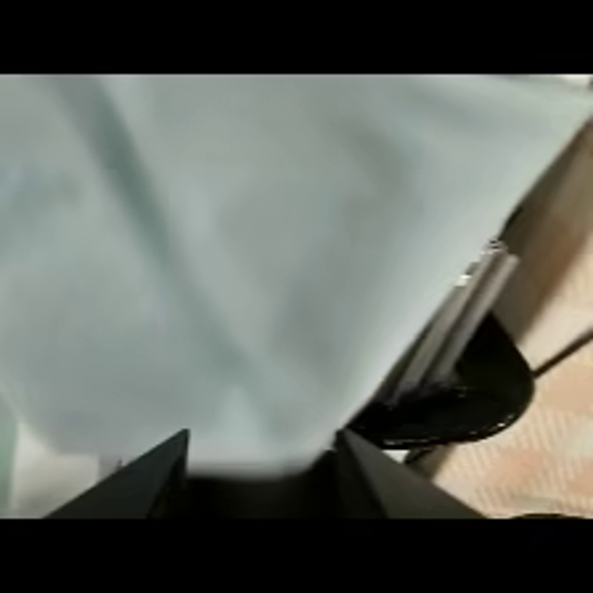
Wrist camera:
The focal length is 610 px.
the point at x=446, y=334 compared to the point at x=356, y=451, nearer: The point at x=356, y=451
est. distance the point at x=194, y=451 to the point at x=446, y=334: 7 inches
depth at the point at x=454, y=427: 16 inches
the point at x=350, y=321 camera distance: 14 inches
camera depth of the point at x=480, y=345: 16 inches
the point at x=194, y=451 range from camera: 16 inches
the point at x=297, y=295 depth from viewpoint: 14 inches
